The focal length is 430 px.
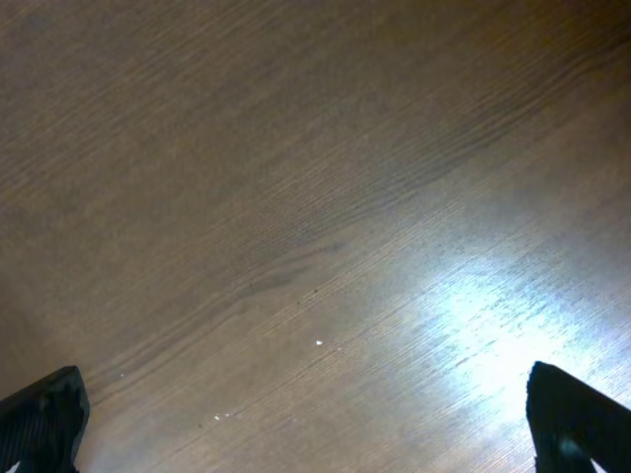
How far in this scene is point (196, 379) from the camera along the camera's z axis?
349mm

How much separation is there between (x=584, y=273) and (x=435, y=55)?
23.2 cm

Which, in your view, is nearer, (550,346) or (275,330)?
(275,330)

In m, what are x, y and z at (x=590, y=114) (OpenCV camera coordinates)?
(0.232, -0.103, 0.370)

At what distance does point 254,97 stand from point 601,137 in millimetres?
295

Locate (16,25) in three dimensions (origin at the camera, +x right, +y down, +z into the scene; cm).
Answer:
(-21.8, -15.4, 29.6)

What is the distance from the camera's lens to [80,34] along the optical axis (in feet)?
0.993

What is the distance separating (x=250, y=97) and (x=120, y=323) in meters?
0.207

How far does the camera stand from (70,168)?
313 millimetres

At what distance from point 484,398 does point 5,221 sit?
427mm

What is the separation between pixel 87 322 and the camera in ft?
1.082

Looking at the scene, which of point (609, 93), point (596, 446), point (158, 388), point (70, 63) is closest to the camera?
point (596, 446)

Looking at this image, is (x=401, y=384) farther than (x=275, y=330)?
Yes

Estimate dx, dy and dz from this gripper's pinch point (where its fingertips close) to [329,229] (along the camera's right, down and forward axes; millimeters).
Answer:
(16, -40, 255)

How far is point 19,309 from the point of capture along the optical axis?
0.320 meters

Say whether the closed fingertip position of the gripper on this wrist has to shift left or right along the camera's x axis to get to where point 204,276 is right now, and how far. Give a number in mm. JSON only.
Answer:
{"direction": "left", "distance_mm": 84}

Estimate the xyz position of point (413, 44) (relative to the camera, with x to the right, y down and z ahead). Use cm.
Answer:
(7.7, -15.3, 34.1)

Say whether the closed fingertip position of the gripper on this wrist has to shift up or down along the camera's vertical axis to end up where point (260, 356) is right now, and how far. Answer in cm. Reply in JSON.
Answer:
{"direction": "down", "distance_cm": 6.6}

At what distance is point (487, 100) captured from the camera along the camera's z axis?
1.165ft

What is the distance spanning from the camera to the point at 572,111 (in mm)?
367

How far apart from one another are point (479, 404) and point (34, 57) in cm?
46.2

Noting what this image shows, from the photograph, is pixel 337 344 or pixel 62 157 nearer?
pixel 62 157

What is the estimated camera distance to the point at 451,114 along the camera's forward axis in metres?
0.352

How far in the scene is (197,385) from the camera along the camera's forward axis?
351mm

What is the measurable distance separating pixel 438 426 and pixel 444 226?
0.592 feet

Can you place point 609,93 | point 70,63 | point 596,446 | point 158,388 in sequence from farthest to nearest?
point 609,93 → point 158,388 → point 70,63 → point 596,446

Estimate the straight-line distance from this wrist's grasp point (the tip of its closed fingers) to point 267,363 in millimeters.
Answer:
274
